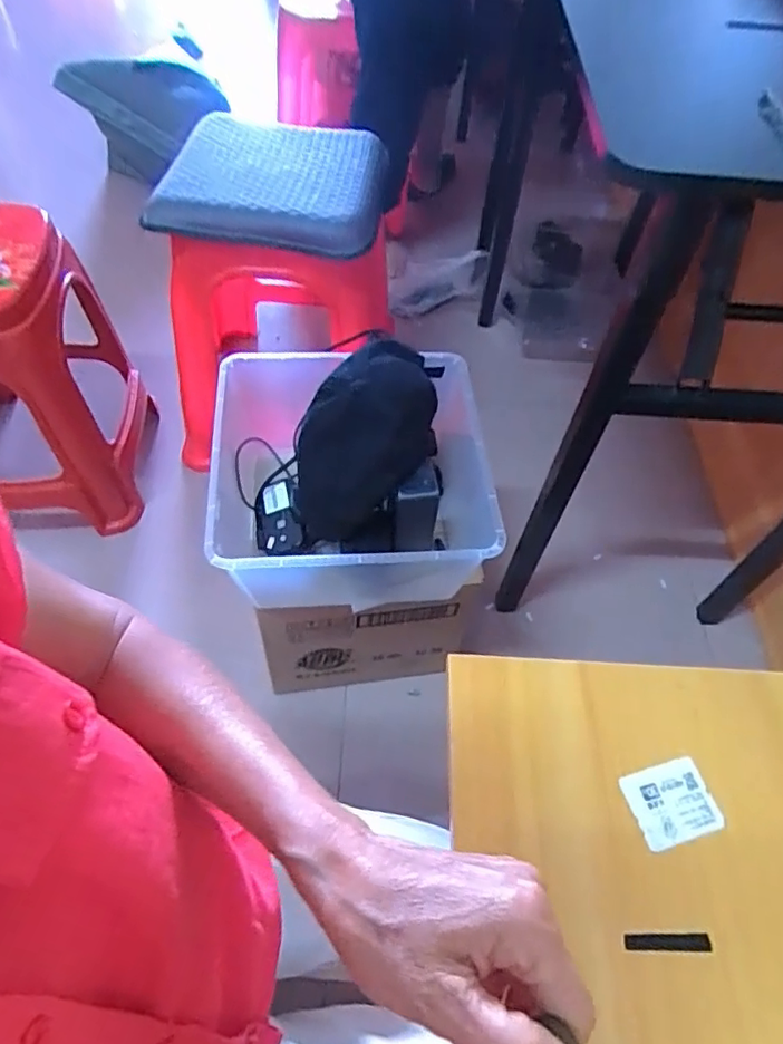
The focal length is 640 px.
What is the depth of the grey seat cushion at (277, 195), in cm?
94.7
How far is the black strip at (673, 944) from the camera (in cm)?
39.9
